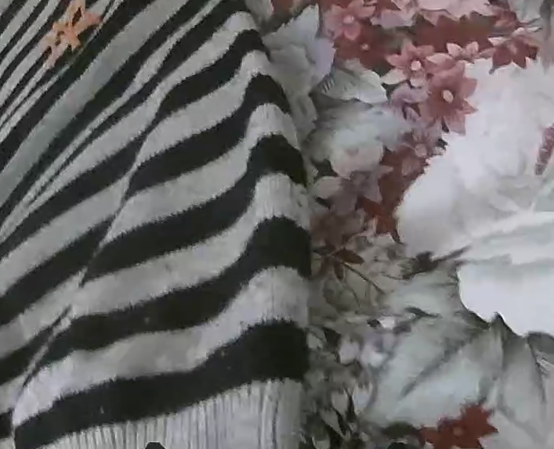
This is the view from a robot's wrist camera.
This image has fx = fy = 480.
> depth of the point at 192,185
6.3 inches from the camera.
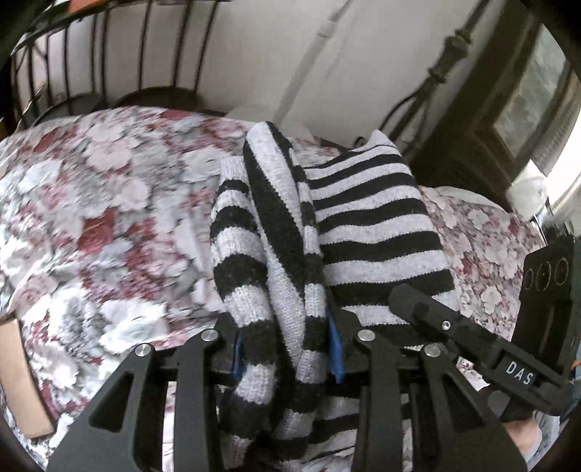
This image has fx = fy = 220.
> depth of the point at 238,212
4.2 inches from the camera.
